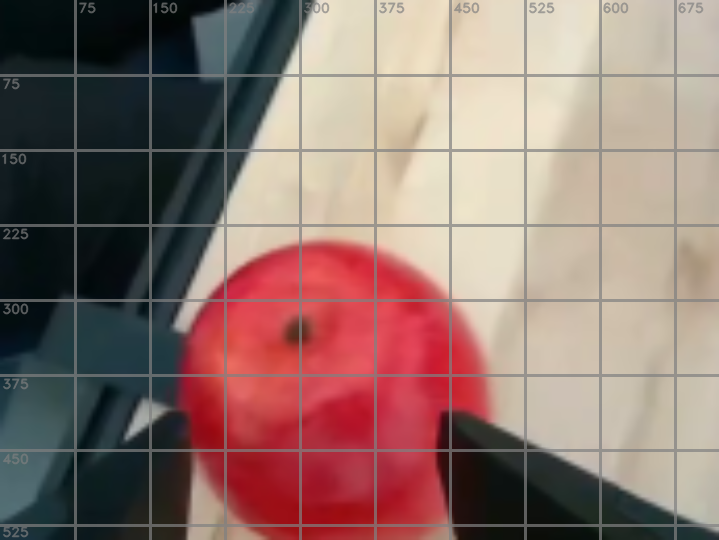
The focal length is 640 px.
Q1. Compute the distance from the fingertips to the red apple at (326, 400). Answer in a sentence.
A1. The red apple at (326, 400) sits 2.4 cm from the gripper's fingertips.

